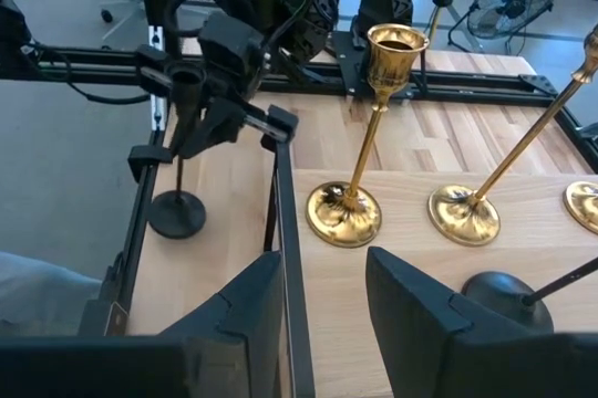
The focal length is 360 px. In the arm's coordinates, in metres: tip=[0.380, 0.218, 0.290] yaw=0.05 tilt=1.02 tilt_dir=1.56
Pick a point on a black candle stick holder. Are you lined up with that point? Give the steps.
Black candle stick holder: at (497, 289)
Where the gripper would land if it went straight down: (293, 362)
Offset right in the picture ≈ 0.157 m
Offset up in the picture ≈ 0.059 m
Picture right, in the arm's axes = (cos(yaw), sin(yaw)) = (cos(0.05), sin(0.05)) = (0.999, 0.050)
Picture up, in the arm's axes = (-sin(yaw), cos(yaw)) = (-0.050, 0.999)
Move = offset right × picture right + offset up × picture up = 0.157 × (0.999, 0.050) + 0.059 × (-0.050, 0.999) = (0.154, 0.067) m
New position = tip + move = (0.380, 0.218) + (0.154, 0.067) = (0.534, 0.285) m
Length of the move = √(0.154² + 0.067²) = 0.168 m
Lined up (within 0.02 m)? 0.168 ≥ 0.02, so no
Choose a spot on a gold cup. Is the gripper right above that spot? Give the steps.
Gold cup: at (344, 219)
Where the gripper would land if it went straight down: (293, 362)
Offset right in the picture ≈ 0.045 m
Offset up in the picture ≈ 0.120 m
Picture right, in the arm's axes = (cos(yaw), sin(yaw)) = (cos(0.05), sin(0.05)) = (0.999, 0.050)
Picture up, in the arm's axes = (-sin(yaw), cos(yaw)) = (-0.050, 0.999)
Move = offset right × picture right + offset up × picture up = 0.045 × (0.999, 0.050) + 0.120 × (-0.050, 0.999) = (0.039, 0.122) m
New position = tip + move = (0.380, 0.218) + (0.039, 0.122) = (0.419, 0.340) m
Length of the move = √(0.039² + 0.122²) = 0.128 m
Lined up (within 0.02 m)? 0.128 ≥ 0.02, so no
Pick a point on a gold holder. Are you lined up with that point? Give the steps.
Gold holder: at (596, 203)
Where the gripper would land if it went straight down: (293, 362)
Offset right in the picture ≈ 0.296 m
Offset up in the picture ≈ 0.154 m
Picture right, in the arm's axes = (cos(yaw), sin(yaw)) = (cos(0.05), sin(0.05)) = (0.999, 0.050)
Picture up, in the arm's axes = (-sin(yaw), cos(yaw)) = (-0.050, 0.999)
Move = offset right × picture right + offset up × picture up = 0.296 × (0.999, 0.050) + 0.154 × (-0.050, 0.999) = (0.288, 0.169) m
New position = tip + move = (0.380, 0.218) + (0.288, 0.169) = (0.668, 0.387) m
Length of the move = √(0.288² + 0.169²) = 0.334 m
Lined up (within 0.02 m)? 0.334 ≥ 0.02, so no
